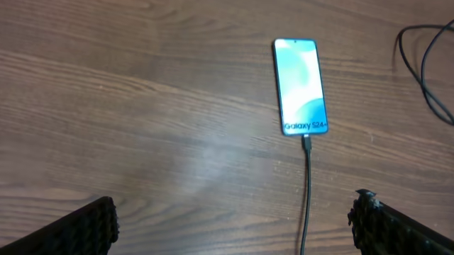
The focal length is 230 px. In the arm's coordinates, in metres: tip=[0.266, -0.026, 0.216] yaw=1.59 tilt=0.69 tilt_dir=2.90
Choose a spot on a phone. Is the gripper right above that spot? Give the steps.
Phone: at (299, 74)
Going straight down, the gripper lands at: (191, 185)
Gap right in the image ~ 0.159 m
Gap up in the image ~ 0.172 m
Image right, in the arm's axes = (cos(yaw), sin(yaw)) = (cos(1.59), sin(1.59)) = (-0.019, 1.000)
Image up, in the arm's axes = (-sin(yaw), cos(yaw)) = (-1.000, -0.019)
Move = gap right * image right + gap up * image up = 0.159 * (-0.019, 1.000) + 0.172 * (-1.000, -0.019) = (-0.175, 0.156) m
Target = tip + move = (0.266, -0.026) + (-0.175, 0.156) = (0.091, 0.130) m
Length of the move = sqrt((-0.175)**2 + 0.156**2) = 0.234 m
Lined up (within 0.02 m)? 0.234 >= 0.02, so no
